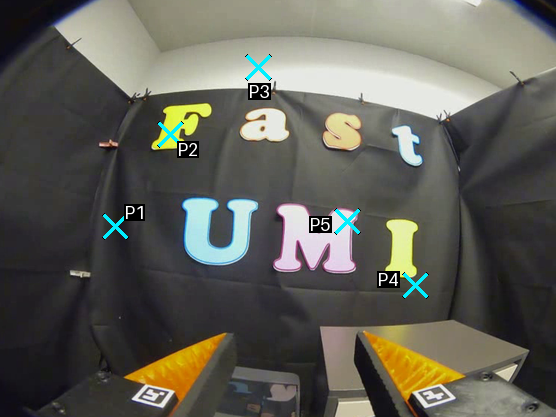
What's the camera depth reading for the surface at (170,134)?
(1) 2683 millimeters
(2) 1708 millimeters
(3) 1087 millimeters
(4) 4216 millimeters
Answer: 3
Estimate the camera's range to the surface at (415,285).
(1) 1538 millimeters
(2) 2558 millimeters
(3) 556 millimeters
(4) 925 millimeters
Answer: 4
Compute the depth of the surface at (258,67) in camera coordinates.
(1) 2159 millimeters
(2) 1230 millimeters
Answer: 2
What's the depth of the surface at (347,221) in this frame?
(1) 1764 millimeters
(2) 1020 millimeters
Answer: 2
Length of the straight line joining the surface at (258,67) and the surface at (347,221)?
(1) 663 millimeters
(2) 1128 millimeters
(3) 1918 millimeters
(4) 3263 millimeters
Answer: 2
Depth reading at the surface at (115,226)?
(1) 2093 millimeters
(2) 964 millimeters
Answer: 2
